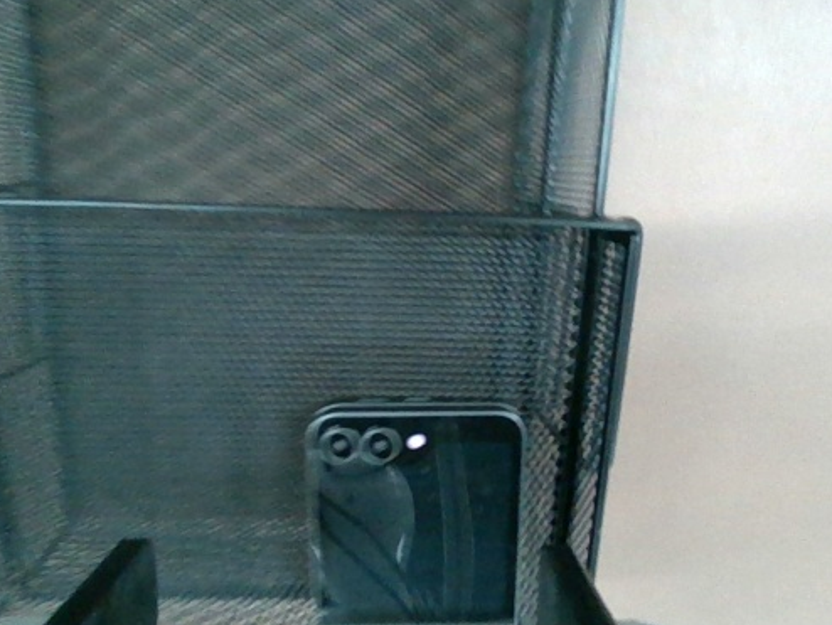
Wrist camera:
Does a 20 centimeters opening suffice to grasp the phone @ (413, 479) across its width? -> Yes
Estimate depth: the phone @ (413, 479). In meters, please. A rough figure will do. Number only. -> 0.21
